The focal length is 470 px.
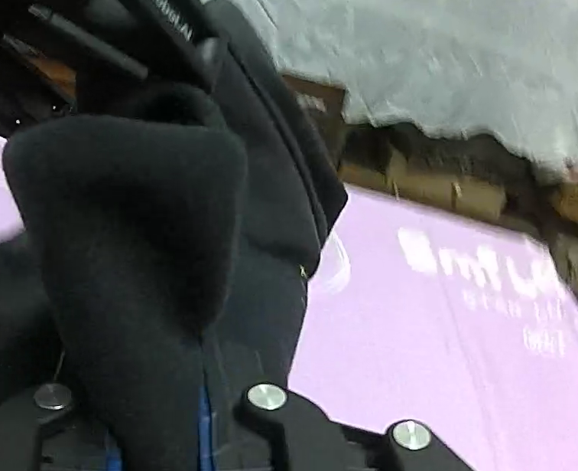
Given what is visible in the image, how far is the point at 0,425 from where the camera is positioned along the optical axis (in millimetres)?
63

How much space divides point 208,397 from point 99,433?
0.072 ft

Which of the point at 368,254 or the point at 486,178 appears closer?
the point at 368,254

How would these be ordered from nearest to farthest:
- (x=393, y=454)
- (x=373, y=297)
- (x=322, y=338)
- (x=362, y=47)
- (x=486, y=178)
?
(x=393, y=454) < (x=322, y=338) < (x=373, y=297) < (x=362, y=47) < (x=486, y=178)

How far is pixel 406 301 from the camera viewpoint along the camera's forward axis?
17.19 inches

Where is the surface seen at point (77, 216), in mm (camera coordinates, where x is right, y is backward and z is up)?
(-35, -73, 3)

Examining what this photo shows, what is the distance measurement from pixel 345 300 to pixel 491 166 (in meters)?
0.938

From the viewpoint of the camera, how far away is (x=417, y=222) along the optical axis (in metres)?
0.594

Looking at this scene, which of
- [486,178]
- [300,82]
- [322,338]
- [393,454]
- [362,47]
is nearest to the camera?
[393,454]

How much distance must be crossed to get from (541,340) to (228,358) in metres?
0.453

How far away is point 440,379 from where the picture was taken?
1.134 ft

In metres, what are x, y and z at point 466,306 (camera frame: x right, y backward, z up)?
(0.188, -0.459, -0.075)

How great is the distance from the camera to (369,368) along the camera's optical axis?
335 mm

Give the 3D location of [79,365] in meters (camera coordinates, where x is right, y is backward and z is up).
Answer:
(-0.036, -0.075, -0.024)

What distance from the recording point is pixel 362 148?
1279 millimetres

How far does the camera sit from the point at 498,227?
1223mm

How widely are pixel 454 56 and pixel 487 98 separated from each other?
0.135 meters

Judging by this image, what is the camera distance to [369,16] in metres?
0.992

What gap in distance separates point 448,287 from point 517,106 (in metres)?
0.802

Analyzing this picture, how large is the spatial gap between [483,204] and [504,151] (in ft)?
0.510

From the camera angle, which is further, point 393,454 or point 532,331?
point 532,331

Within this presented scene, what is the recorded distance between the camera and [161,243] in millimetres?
84

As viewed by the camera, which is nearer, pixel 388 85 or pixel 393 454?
pixel 393 454
